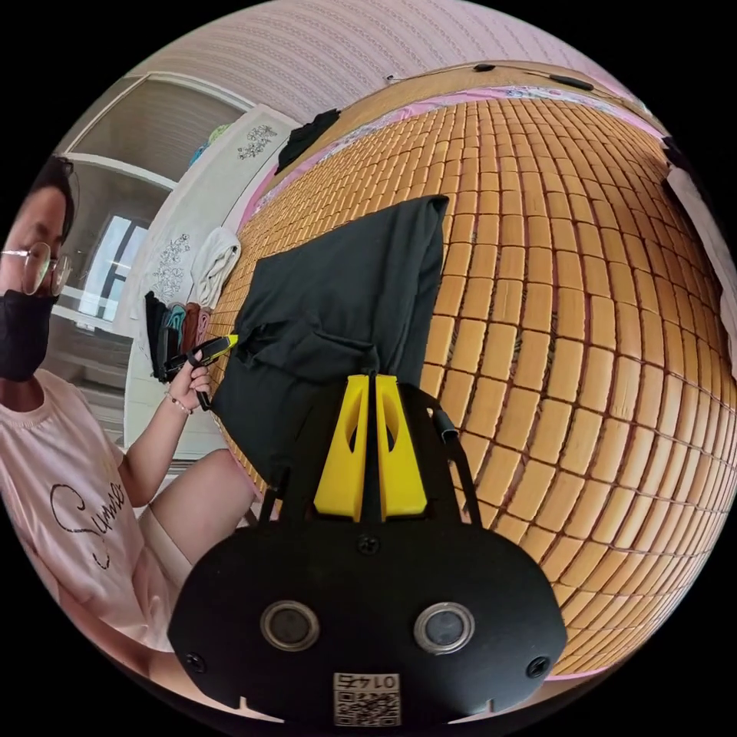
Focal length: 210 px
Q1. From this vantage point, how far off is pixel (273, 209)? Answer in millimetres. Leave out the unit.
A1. 600

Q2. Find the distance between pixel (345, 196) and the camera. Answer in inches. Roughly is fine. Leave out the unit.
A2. 13

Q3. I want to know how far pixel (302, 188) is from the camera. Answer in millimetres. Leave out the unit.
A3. 492

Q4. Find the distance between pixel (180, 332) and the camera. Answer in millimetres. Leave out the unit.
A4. 689

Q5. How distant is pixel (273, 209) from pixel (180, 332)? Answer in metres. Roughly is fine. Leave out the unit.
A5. 0.62

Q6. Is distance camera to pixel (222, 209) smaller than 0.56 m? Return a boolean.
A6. False

